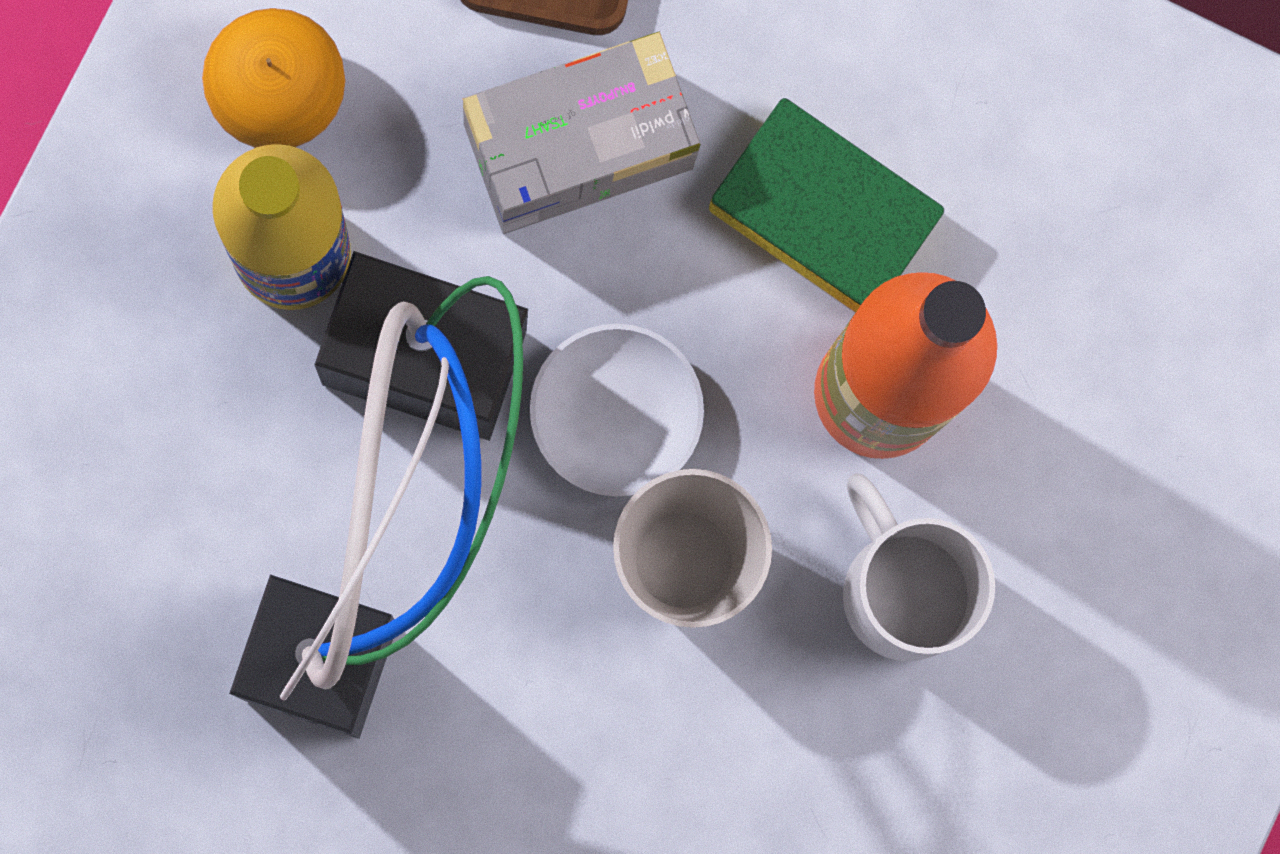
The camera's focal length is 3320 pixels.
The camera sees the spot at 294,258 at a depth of 1.73 metres.
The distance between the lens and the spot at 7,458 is 1.85 metres.
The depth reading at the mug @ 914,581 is 1.86 metres.
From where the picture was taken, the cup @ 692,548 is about 1.86 metres away.
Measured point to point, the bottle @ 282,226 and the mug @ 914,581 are 0.42 metres apart.
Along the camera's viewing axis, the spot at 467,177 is 1.88 metres out.
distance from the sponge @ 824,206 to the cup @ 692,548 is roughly 0.21 metres
